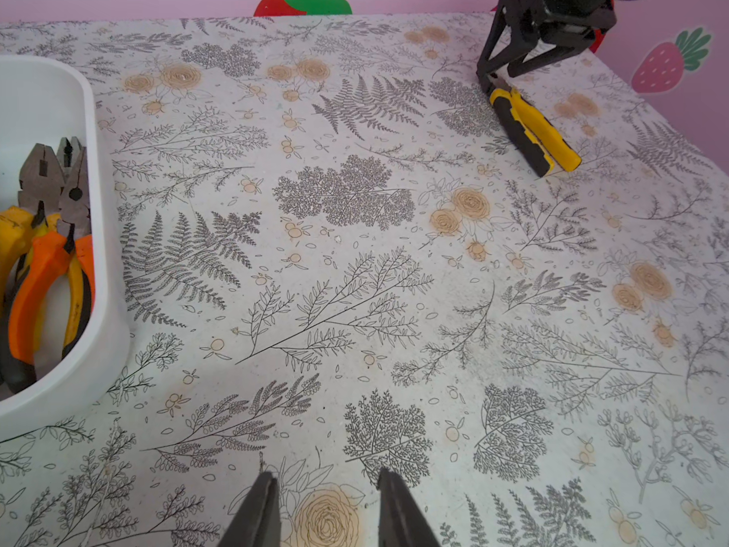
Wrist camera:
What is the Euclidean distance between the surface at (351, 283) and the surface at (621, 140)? 407 millimeters
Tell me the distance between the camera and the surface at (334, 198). 306 millimeters
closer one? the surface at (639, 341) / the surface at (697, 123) the surface at (639, 341)
